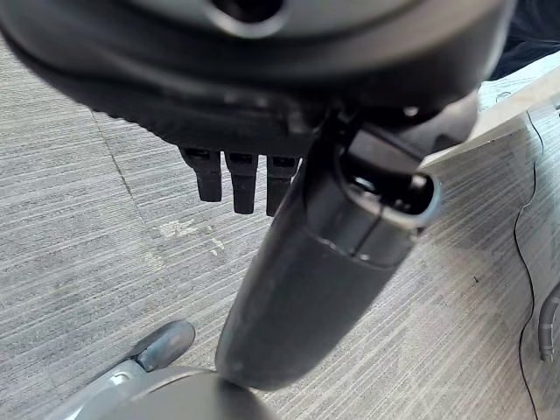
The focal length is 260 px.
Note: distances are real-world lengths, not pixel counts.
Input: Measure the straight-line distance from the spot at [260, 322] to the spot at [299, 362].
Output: 2.2 cm
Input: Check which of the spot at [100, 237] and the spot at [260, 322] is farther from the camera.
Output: It would be the spot at [100, 237].
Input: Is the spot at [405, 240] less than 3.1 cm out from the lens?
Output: No.
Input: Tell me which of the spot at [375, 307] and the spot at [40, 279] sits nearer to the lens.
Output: The spot at [40, 279] sits closer.
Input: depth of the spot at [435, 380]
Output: Around 77.3 cm.
